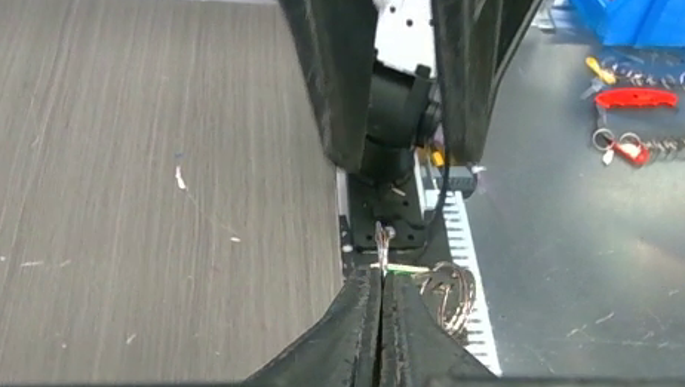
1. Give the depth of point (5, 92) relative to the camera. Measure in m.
0.685 m
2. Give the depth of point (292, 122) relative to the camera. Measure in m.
0.699 m
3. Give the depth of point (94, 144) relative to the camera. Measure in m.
0.654 m
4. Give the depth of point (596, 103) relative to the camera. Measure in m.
0.757 m
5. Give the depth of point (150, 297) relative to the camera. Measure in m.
0.555 m
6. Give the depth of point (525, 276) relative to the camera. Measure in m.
0.600 m
